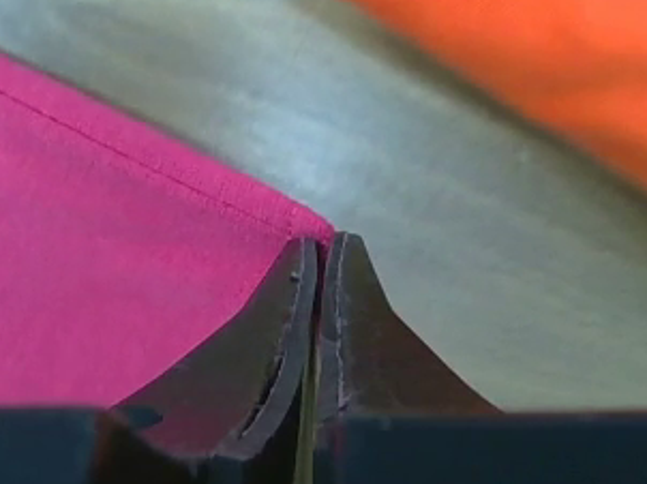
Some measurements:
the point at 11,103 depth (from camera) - 7.8 in
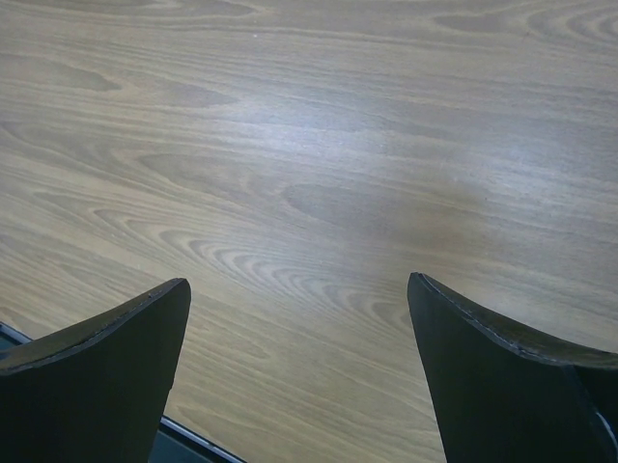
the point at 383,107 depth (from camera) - 11.0 in
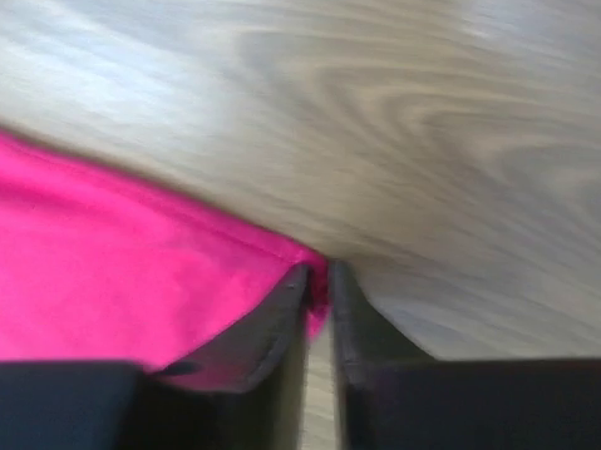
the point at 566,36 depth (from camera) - 4.3 in
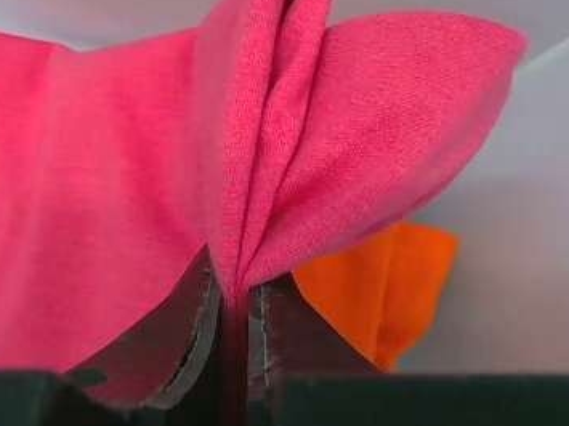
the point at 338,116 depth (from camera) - 4.7 in
